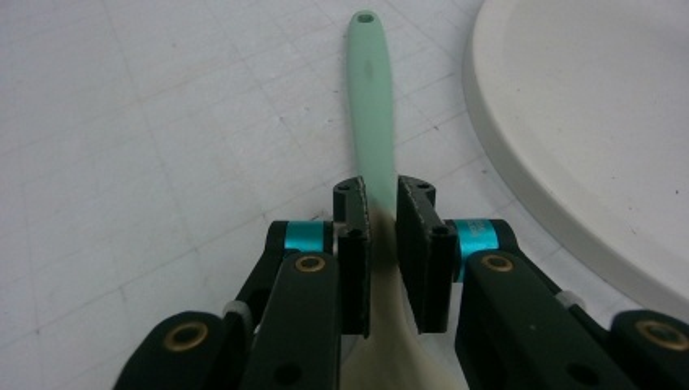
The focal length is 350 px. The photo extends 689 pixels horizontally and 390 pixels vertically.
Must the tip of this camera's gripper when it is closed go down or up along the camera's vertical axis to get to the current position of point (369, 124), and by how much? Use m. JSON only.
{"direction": "up", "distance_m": 0.032}

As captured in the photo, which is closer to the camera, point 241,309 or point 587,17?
point 241,309

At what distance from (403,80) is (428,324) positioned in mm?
99

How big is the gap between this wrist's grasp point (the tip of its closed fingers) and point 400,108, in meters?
0.05

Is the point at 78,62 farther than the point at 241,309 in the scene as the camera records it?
Yes

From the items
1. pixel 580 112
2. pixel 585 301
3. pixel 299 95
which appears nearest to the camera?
pixel 585 301

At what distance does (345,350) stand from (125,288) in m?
0.07

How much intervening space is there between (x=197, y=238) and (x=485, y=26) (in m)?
0.14

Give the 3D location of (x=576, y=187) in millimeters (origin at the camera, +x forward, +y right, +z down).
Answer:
(102, 67, -2)

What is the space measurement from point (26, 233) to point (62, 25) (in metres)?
0.12

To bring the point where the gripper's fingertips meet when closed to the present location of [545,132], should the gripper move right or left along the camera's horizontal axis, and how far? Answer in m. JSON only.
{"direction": "right", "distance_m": 0.056}

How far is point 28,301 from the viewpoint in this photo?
104mm

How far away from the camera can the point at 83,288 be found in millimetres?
105

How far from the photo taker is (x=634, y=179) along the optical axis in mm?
103

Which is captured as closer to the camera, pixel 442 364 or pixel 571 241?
pixel 442 364

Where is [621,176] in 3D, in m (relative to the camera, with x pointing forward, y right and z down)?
(0.104, 0.082, -0.005)

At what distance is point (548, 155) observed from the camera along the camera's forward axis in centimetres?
10.8

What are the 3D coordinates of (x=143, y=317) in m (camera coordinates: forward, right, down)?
(0.099, -0.057, 0.035)

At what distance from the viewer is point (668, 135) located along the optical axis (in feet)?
0.36

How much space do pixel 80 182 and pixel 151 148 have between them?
0.03 m

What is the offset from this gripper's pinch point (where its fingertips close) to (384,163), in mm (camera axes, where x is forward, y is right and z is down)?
(6, 5, -17)

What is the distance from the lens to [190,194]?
12.0 centimetres

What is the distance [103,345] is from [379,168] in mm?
94

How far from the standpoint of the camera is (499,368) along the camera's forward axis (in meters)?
0.06

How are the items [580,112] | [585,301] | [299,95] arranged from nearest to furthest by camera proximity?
[585,301], [580,112], [299,95]

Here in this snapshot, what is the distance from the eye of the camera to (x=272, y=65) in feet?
0.50

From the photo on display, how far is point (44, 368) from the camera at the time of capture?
3.70 inches
